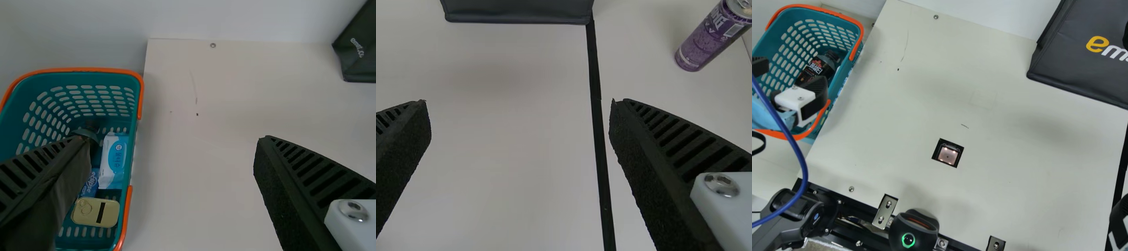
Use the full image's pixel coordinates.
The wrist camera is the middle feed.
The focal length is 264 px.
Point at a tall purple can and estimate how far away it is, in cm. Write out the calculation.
Pixel: (709, 41)
Edge pixels: (706, 17), (729, 45)
Apparent size = sqrt((729 - 706)^2 + (45 - 17)^2) = 36 px
Real size: about 5.7 cm
Depth = focal length * real size / apparent size = 264 * 5.7 / 36 = 41.8 cm
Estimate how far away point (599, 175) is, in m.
0.417
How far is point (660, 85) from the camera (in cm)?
48.6
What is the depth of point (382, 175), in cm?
7.7
